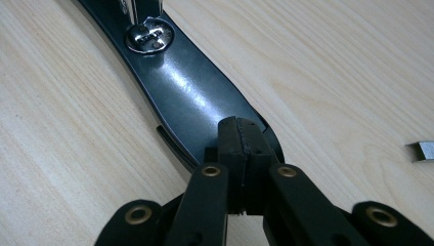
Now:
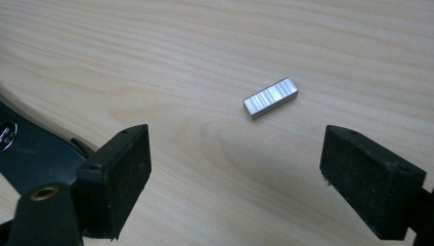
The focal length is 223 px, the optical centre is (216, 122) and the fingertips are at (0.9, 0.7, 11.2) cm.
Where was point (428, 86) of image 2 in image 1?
out of view
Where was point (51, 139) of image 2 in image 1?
[214, 70]
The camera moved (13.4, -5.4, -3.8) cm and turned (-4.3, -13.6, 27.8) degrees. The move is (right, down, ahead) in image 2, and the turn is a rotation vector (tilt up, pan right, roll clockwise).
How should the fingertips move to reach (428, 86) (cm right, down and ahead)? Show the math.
In image 1: out of view, so can't triangulate
Depth ≈ 13.7 cm
Right of the camera = (x − centre x) × depth ÷ focal length = (428 − 216) × 13.7 ÷ 223 = 13.0 cm
Down from the camera = (y − centre y) × depth ÷ focal length = (86 − 122) × 13.7 ÷ 223 = -2.2 cm
Offset = (right, down, depth) − fingertips = (13.0, -2.2, 13.7) − (0.9, 0.7, 11.2) = (12.1, -2.9, 2.5) cm
Between the fingers? no
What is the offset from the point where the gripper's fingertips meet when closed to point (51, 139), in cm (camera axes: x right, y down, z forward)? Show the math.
In image 1: (214, 70)
Lens distortion: small
Without the rotation = (214, 70) rotated by (4.3, 13.6, -27.8) degrees = (237, 46)
Disparity in x = 237 − 51 = 186 px
Pixels from centre = 237 − 216 = 21 px
Depth = (focal length × move right − pixels from centre × move ahead) ÷ disparity = (223 × 13.4 − 21 × (-3.8)) ÷ 186 = (2988.2 − (-79.8)) ÷ 186 = 3068 ÷ 186 = 16.5 cm
Right of the camera = (x − centre x) × depth ÷ focal length = (51 − 216) × 16.5 ÷ 223 = -12.2 cm
Down from the camera = (y − centre y) × depth ÷ focal length = (139 − 122) × 16.5 ÷ 223 = 1.3 cm
Offset = (right, down, depth) − fingertips = (-12.2, 1.3, 16.5) − (0.9, 0.7, 11.2) = (-13.1, 0.6, 5.3) cm
Between the fingers? no
